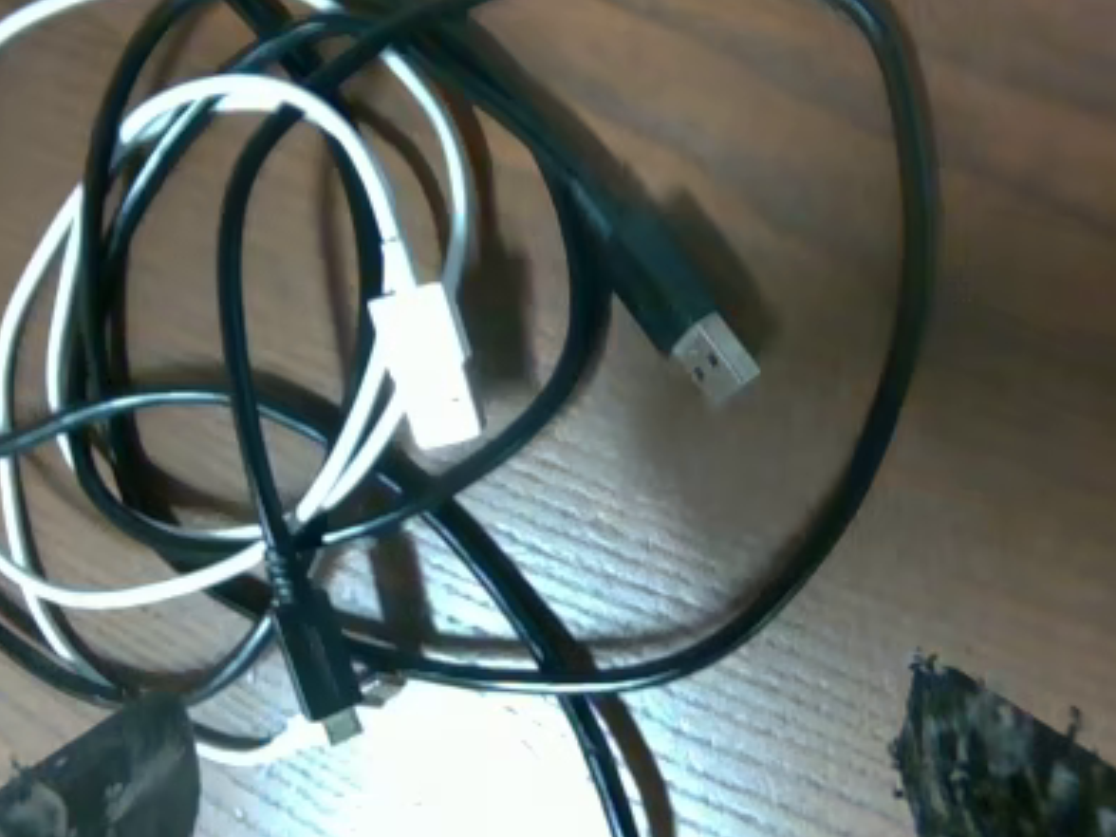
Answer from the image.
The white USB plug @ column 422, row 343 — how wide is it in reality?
0.5in
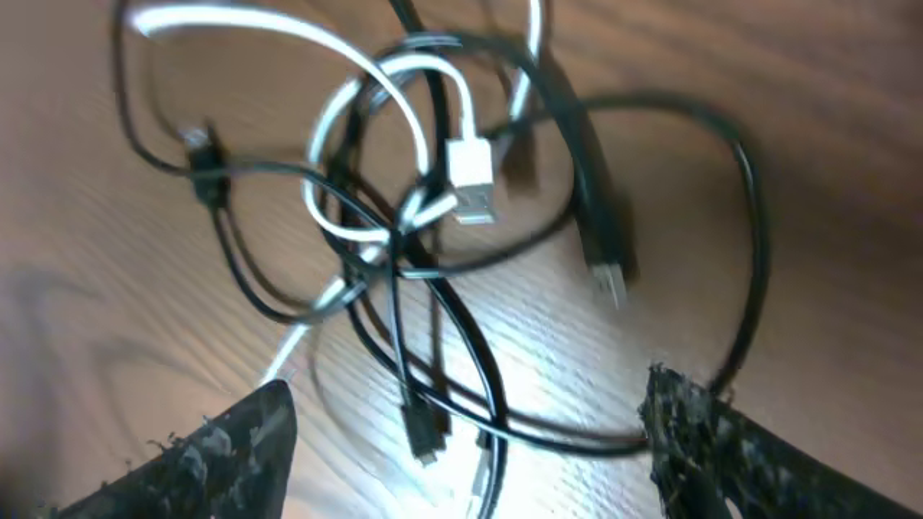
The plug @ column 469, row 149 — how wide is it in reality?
0.5in
